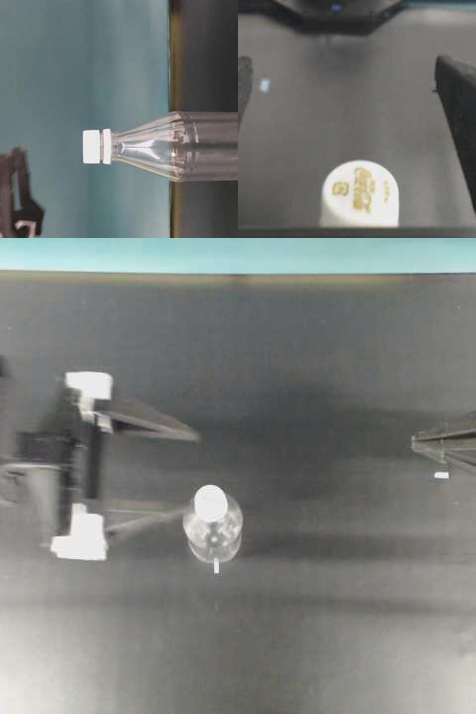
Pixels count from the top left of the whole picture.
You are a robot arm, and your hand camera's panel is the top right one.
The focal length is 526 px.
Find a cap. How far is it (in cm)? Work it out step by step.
Location: (359, 192)
Edges: (321, 192), (398, 194)
Apparent span = √((398 - 321)² + (194 - 192)²) = 77 px
Physical span ≈ 2.6 cm
Depth = focal length × physical span / apparent span = 526 × 2.6 / 77 = 17.8 cm
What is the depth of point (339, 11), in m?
0.575
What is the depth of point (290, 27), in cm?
58.9
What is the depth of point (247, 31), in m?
0.575
